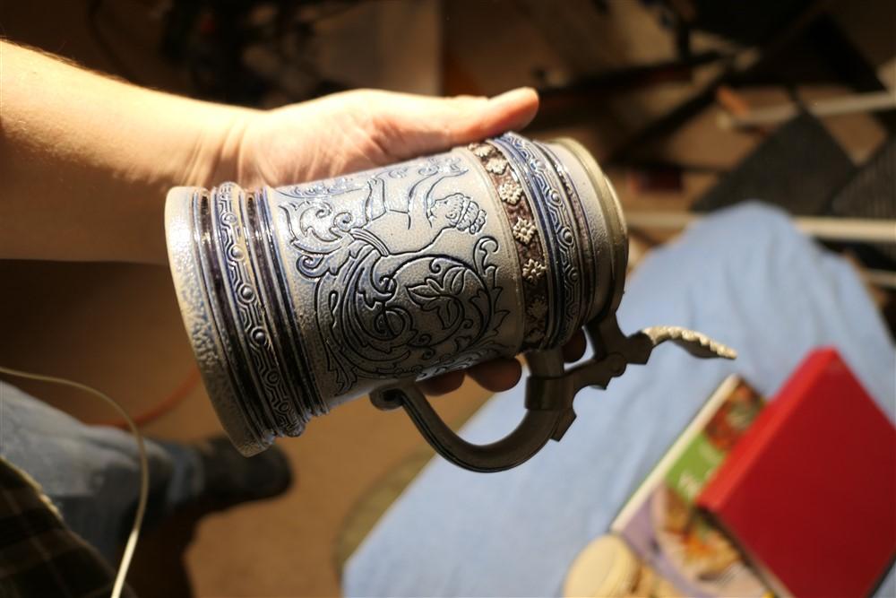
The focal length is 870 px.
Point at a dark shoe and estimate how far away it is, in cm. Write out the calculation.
Pixel: (240, 473)
Endpoints: (203, 471), (291, 477)
Size in the image = sqrt((291 - 203)^2 + (477 - 471)^2) = 88 px
Actual size ≈ 10.0 cm
Depth = focal length * actual size / size in the image = 870 * 10.0 / 88 = 98.9 cm
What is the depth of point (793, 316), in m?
1.01
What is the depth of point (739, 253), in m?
1.05
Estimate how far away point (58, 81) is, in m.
0.57
